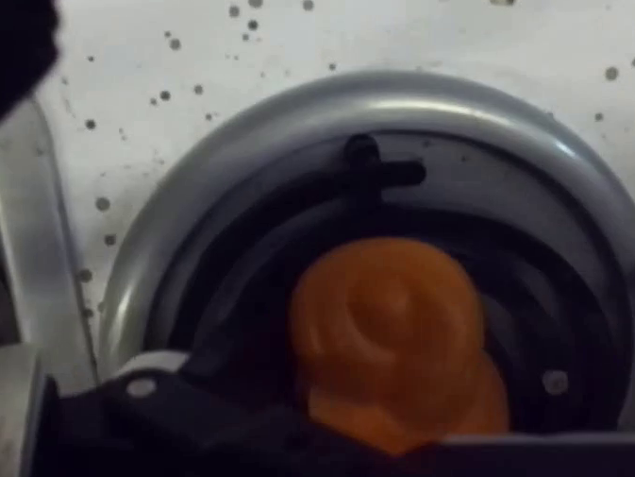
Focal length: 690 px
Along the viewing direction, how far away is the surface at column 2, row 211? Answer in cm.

15 cm.

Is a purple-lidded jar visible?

No

